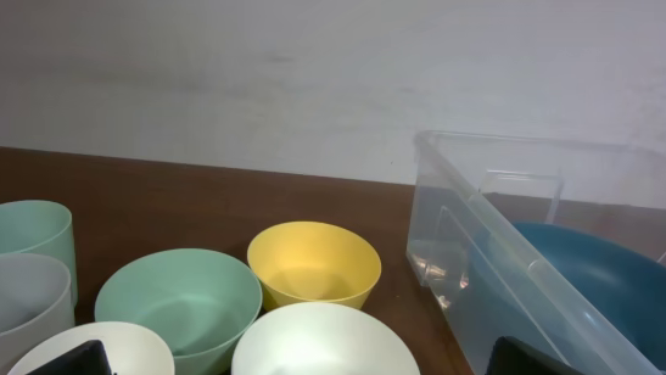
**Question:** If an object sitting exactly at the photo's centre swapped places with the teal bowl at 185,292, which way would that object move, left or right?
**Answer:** Left.

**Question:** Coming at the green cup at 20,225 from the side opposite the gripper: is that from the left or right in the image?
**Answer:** Left.

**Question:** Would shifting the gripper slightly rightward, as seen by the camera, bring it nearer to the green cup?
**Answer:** No.

